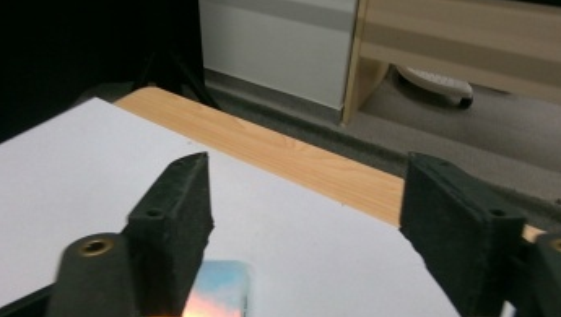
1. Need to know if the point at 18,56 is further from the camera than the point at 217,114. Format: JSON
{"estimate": true}
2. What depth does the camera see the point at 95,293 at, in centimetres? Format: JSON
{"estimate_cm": 5.5}
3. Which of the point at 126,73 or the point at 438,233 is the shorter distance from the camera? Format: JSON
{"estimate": "point at 438,233"}
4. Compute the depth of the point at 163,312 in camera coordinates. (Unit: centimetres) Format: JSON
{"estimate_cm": 7.5}
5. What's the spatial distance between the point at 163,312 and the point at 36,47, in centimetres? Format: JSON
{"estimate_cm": 128.8}
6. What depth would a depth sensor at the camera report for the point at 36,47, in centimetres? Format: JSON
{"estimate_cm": 106.8}
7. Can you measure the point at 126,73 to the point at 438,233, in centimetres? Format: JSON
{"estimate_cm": 154.3}
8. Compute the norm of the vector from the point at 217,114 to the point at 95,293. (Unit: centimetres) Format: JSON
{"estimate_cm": 49.1}
